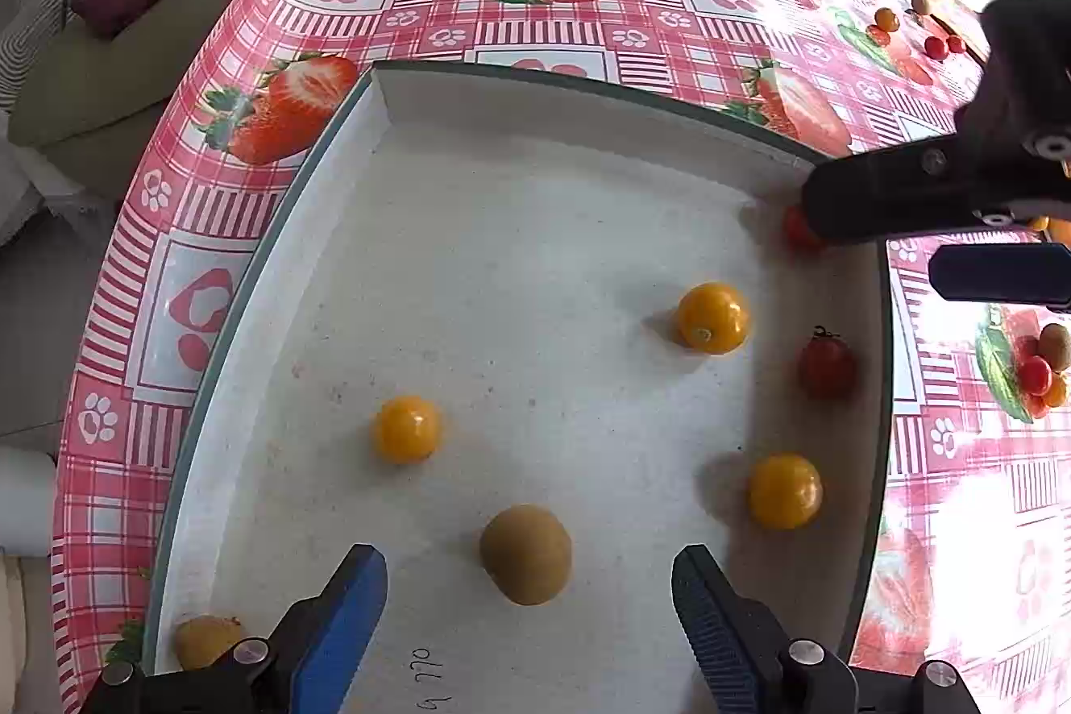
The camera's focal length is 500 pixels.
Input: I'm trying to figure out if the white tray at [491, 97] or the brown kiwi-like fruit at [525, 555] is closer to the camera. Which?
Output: the brown kiwi-like fruit
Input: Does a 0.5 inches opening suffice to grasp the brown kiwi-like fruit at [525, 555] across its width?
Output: no
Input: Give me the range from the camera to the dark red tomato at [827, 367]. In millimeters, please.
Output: roughly 150 millimeters
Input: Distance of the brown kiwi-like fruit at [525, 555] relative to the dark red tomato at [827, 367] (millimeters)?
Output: roughly 119 millimeters
